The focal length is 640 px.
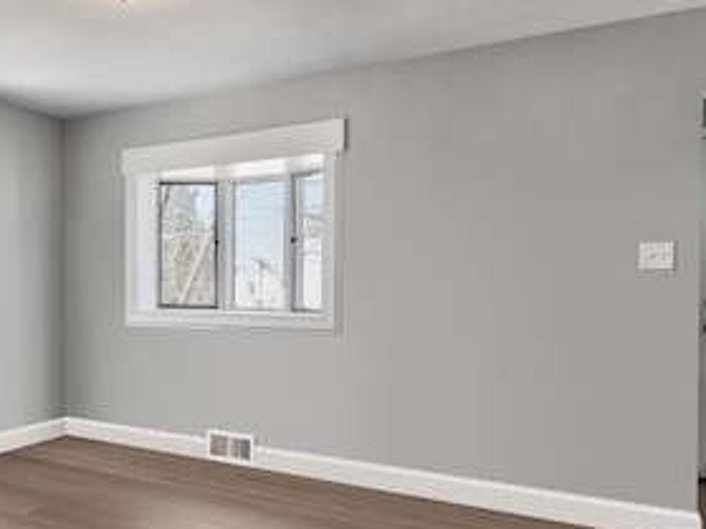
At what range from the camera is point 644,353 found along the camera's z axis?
334 centimetres

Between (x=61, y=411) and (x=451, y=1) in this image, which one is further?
(x=61, y=411)

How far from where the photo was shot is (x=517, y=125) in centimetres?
351

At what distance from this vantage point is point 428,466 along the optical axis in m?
3.56

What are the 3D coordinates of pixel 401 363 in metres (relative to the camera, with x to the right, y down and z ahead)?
(0.21, 0.54, 3.62)

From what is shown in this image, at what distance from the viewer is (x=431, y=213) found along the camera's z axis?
360 cm

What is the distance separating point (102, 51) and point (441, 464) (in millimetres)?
2779

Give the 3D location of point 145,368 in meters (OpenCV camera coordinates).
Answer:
(-1.40, 0.71, 4.10)

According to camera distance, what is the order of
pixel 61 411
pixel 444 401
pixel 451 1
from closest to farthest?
pixel 451 1 → pixel 444 401 → pixel 61 411

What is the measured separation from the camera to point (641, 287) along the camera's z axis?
3344 millimetres

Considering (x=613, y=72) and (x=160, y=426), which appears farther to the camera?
(x=160, y=426)

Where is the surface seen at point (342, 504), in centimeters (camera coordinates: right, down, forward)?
(-8, 122, 331)

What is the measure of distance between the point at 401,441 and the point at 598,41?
2.15 m

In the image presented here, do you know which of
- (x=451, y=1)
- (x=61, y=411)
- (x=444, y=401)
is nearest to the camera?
(x=451, y=1)

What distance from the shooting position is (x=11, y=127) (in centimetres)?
384

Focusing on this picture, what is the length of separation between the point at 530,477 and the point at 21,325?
312 centimetres

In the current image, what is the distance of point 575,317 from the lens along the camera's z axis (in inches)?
134

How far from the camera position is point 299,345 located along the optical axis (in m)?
3.79

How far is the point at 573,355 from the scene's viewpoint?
341 cm

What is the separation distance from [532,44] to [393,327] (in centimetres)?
154

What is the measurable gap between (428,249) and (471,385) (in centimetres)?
73

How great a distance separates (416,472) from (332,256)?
1230 mm
